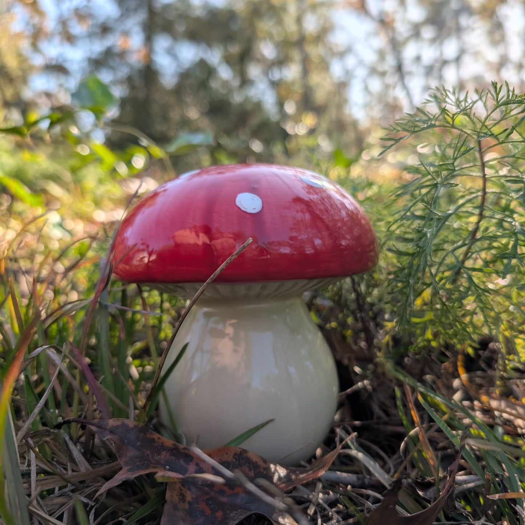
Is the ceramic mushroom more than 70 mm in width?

Yes

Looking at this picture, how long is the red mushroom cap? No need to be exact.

About 90 mm

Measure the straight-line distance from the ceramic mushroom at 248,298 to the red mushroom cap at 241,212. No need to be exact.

About 44 mm

